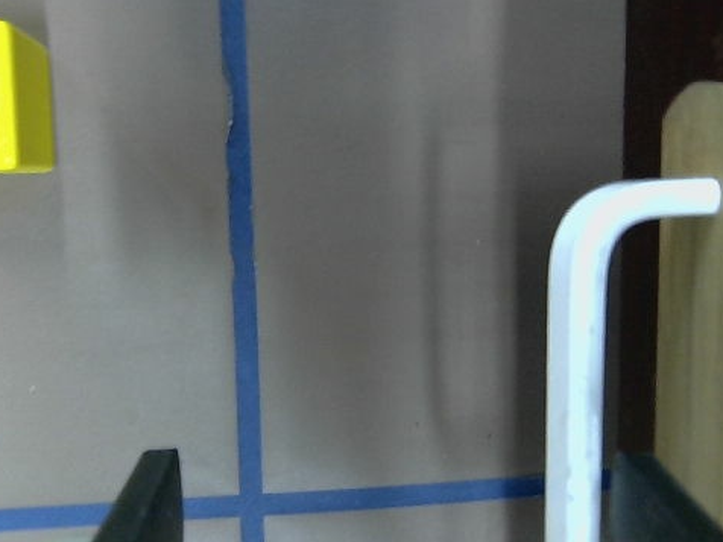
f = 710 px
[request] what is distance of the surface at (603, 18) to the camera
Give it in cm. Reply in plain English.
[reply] The surface at (603, 18) lies at roughly 31.9 cm from the camera.
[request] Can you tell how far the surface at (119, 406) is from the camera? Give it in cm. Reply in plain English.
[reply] From the viewpoint of this photo, the surface at (119, 406) is 31.8 cm away.
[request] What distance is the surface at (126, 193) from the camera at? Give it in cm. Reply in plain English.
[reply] Relative to the camera, the surface at (126, 193) sits at a depth of 30.2 cm.
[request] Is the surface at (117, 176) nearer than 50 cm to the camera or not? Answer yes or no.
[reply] yes
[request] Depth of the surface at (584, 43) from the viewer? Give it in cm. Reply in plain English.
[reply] The z-distance from the camera to the surface at (584, 43) is 31.9 cm.
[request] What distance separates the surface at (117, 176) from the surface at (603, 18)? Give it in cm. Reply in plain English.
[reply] The straight-line distance between the surface at (117, 176) and the surface at (603, 18) is 22.7 cm.
